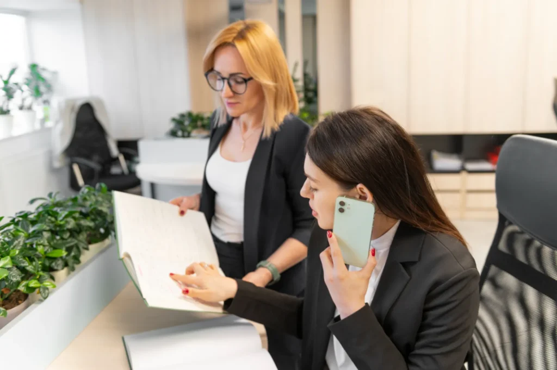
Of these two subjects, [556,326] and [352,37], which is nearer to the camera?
[556,326]

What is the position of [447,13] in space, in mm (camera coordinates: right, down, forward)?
(1502, -1529, 4652)

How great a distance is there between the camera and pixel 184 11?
5.45 m

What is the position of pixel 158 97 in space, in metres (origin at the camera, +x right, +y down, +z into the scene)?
(-1.28, -0.94, 5.59)

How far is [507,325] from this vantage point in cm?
116

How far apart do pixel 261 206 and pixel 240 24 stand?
0.51 metres

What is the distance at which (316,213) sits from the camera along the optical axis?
1046mm

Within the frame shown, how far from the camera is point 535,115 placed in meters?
4.72

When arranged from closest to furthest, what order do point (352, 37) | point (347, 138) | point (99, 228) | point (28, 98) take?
point (347, 138) < point (99, 228) < point (28, 98) < point (352, 37)

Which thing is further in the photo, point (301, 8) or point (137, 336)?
point (301, 8)

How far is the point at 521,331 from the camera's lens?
3.64 feet

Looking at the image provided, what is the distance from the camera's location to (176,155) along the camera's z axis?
3691 mm

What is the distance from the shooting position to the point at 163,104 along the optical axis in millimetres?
5605

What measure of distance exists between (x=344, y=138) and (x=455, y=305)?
1.17ft

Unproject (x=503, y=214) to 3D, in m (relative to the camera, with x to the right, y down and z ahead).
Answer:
(0.53, 0.07, 1.23)

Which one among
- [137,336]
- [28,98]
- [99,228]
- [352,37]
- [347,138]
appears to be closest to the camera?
[347,138]

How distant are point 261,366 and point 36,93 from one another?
311 centimetres

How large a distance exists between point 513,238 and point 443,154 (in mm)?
4147

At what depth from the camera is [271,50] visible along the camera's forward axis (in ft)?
4.75

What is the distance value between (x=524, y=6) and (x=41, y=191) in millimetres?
4151

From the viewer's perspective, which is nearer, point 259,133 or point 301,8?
point 259,133

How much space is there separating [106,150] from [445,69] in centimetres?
331

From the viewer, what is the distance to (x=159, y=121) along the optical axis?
18.5 feet
